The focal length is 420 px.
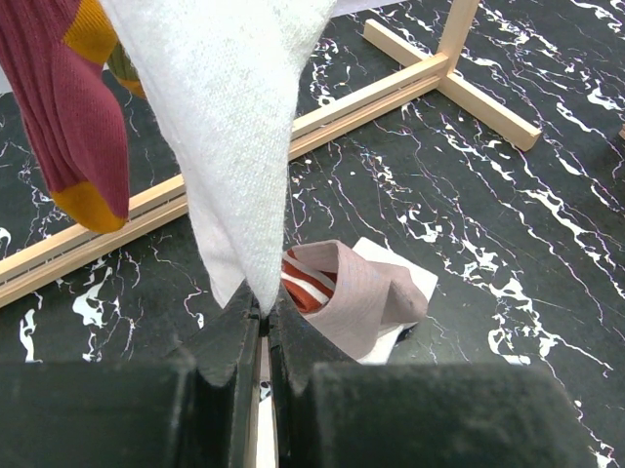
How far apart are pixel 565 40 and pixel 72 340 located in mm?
698

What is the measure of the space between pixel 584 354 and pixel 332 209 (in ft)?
0.788

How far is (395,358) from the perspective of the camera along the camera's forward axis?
0.342 metres

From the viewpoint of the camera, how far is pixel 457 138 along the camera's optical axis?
1.595ft

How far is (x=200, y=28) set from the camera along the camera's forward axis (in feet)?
0.302

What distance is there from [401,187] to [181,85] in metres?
0.368

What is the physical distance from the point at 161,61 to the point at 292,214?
1.065 ft

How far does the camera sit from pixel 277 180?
10.5 centimetres

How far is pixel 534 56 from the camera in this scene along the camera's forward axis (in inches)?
22.85

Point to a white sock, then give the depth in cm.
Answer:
(235, 117), 9.8 cm

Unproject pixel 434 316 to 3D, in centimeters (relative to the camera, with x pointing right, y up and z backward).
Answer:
(10.1, -6.9, -36.4)

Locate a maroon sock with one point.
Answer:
(69, 108)

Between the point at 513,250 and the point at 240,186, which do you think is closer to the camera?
the point at 240,186

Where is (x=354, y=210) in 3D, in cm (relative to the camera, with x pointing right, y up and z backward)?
(4.1, 2.3, -42.3)

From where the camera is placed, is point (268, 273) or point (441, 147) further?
point (441, 147)

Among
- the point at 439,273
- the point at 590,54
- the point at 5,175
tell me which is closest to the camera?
the point at 439,273

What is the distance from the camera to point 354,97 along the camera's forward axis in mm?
464

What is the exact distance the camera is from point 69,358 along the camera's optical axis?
324 mm

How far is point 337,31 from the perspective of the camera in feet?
1.971
